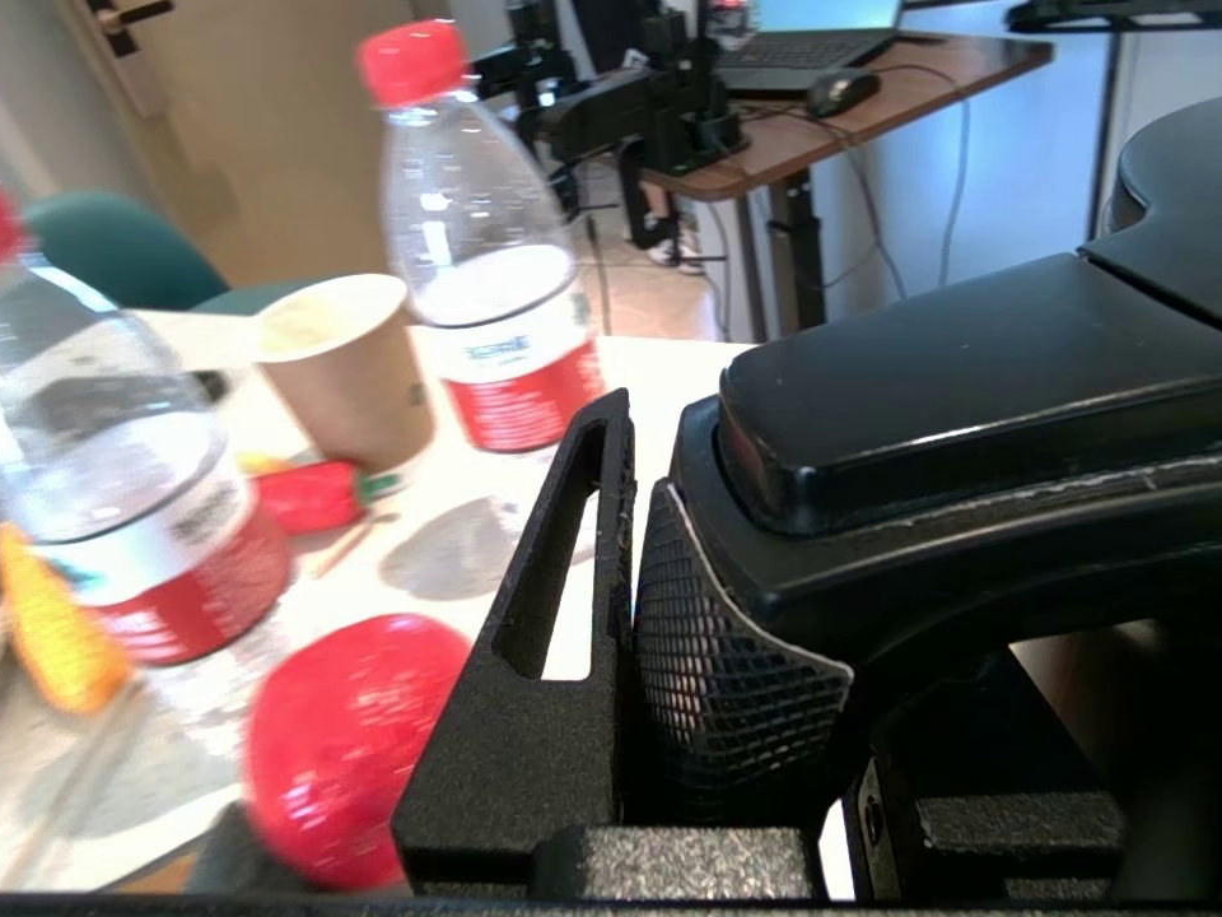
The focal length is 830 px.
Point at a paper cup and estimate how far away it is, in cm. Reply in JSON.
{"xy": [335, 358], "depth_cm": 37.7}
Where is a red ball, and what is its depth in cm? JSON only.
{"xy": [353, 698], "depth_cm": 23.4}
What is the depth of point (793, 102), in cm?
102.2
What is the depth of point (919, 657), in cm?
6.8
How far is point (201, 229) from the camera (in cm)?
201.0
